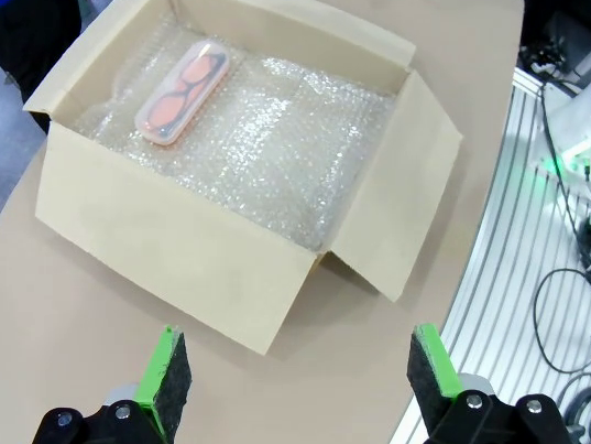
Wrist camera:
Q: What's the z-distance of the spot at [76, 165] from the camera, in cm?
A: 39.7 centimeters.
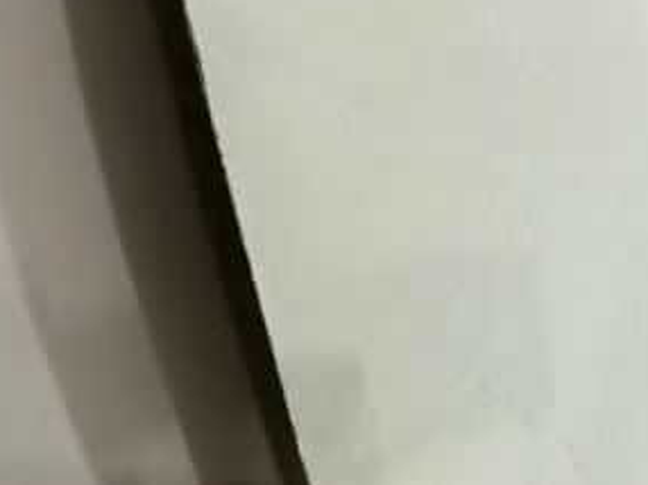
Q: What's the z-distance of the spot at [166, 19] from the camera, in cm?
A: 17.8 centimeters.
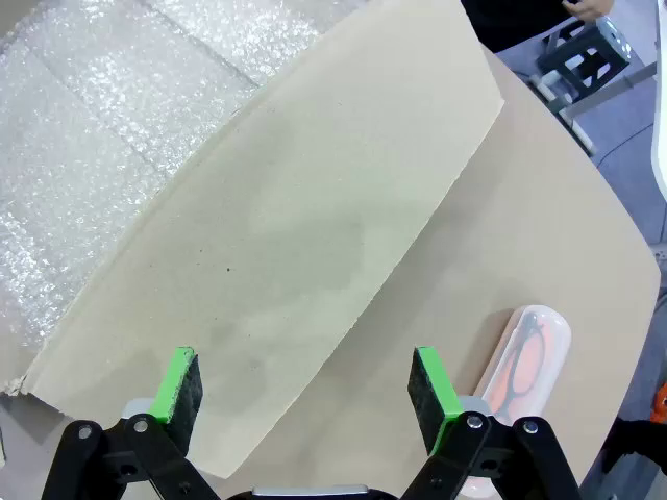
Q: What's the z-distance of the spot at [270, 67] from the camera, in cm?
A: 25.1 centimeters.
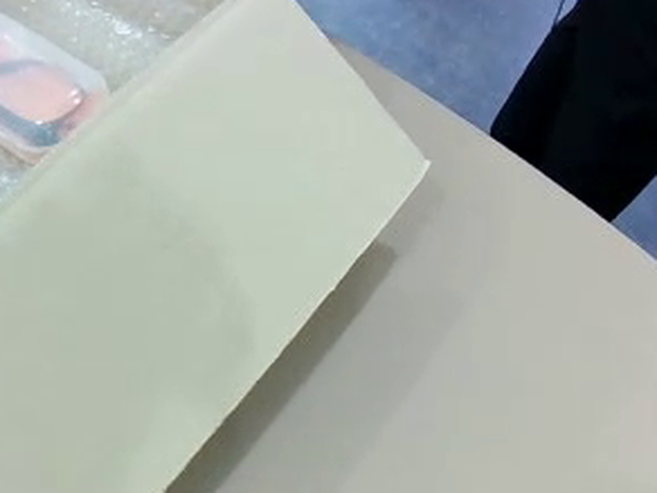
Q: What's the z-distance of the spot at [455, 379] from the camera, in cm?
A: 40.6 centimeters.
